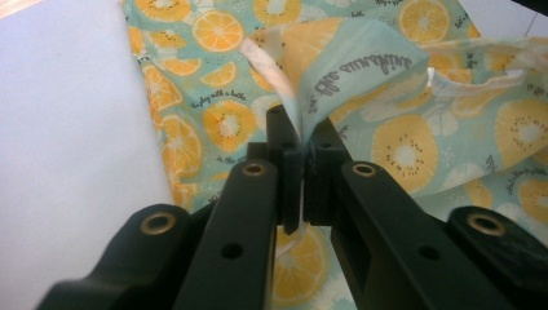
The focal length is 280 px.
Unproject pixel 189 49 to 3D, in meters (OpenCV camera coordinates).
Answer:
(-0.075, -0.093, 0.246)

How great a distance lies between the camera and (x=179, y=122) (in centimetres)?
20.3

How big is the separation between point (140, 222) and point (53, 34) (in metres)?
0.28

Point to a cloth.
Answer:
[362, 71]

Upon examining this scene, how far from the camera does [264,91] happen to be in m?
0.24

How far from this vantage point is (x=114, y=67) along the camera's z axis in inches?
9.36

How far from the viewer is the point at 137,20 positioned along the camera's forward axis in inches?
9.53

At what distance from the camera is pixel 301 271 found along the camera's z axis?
17.8 cm

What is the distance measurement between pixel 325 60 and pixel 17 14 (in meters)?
0.30

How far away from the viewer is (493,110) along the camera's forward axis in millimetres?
204

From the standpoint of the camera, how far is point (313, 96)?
0.10 m

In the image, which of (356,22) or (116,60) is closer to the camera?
(356,22)

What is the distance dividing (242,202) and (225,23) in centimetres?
24.1

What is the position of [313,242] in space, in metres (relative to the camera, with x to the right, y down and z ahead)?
(0.026, 0.057, 0.185)

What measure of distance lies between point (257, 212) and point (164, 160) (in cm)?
14.3

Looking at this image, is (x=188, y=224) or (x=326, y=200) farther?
(x=326, y=200)

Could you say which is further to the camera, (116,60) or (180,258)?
(116,60)

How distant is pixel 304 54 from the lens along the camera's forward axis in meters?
0.11
